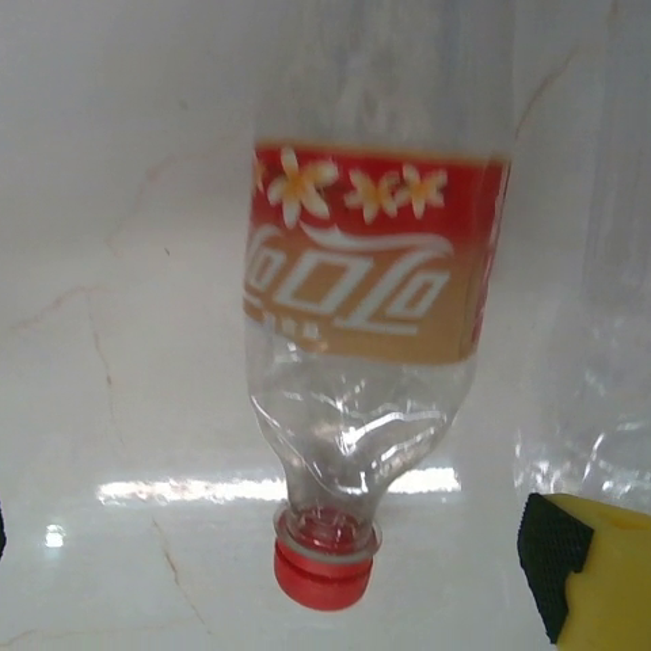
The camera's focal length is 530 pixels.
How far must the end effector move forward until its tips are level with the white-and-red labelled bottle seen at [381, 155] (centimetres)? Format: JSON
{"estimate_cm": 4.0}
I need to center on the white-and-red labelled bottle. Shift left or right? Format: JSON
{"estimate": "right"}
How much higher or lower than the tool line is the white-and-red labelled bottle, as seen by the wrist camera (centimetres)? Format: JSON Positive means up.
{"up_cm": 5.5}
